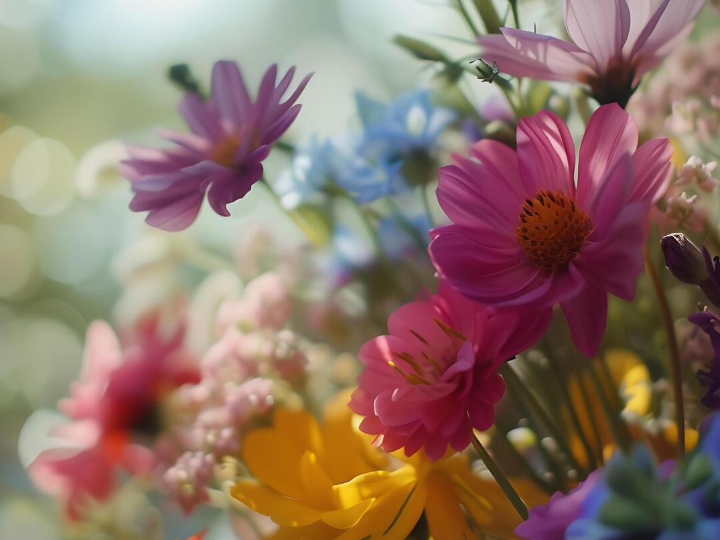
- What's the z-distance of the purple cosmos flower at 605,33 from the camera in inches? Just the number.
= 10.1
